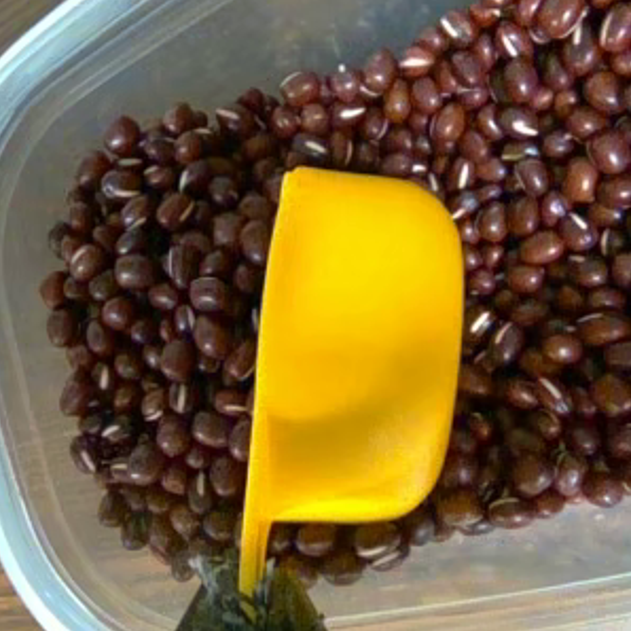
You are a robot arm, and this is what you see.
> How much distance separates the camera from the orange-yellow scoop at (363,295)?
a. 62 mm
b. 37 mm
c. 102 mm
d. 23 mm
c.
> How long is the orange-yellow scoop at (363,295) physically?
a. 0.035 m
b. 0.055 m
b.
